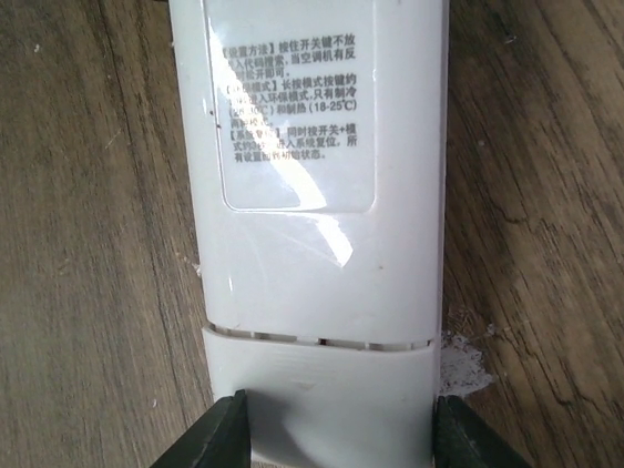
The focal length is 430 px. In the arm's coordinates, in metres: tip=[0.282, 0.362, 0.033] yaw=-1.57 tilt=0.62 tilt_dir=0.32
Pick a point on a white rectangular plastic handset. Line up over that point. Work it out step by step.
White rectangular plastic handset: pixel (314, 99)
Spot straight below the gripper: (359, 422)
Gap right in the image ≈ -0.002 m
Gap up in the image ≈ 0.060 m
Image right, in the arm's axes = (cos(yaw), sin(yaw)) = (cos(-1.57), sin(-1.57)) = (0.001, -1.000)
Image up, in the arm's axes = (-sin(yaw), cos(yaw)) = (1.000, 0.001)
Move = gap right · image right + gap up · image up = -0.002 · (0.001, -1.000) + 0.060 · (1.000, 0.001) = (0.060, 0.002) m
Goal = tip + move = (0.282, 0.362) + (0.060, 0.002) = (0.342, 0.364) m
Length of the move = √(0.060² + 0.002²) = 0.060 m
Lined up to begin with (within 0.02 m)? 0.060 ≥ 0.02, so no
